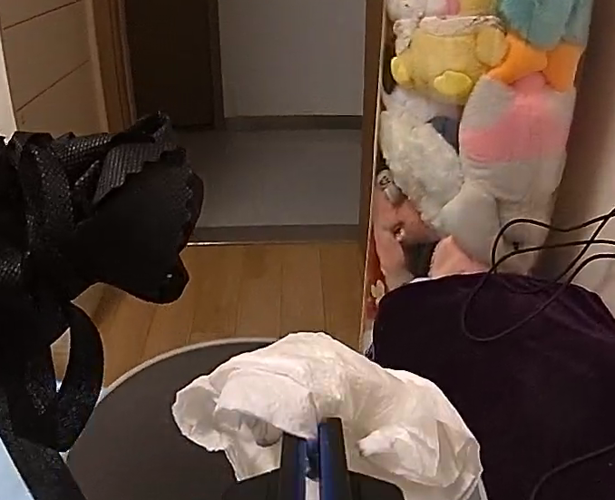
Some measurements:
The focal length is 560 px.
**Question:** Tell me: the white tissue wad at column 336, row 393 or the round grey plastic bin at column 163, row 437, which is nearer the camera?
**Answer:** the white tissue wad

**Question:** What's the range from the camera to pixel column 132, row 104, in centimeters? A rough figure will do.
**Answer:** around 172 centimeters

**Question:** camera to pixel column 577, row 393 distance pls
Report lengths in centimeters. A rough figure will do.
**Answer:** around 46 centimeters

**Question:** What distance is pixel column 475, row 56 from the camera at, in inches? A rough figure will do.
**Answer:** around 21 inches

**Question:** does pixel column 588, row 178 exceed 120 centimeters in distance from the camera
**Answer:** nope

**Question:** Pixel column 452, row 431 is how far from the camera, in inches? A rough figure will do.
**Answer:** around 5 inches

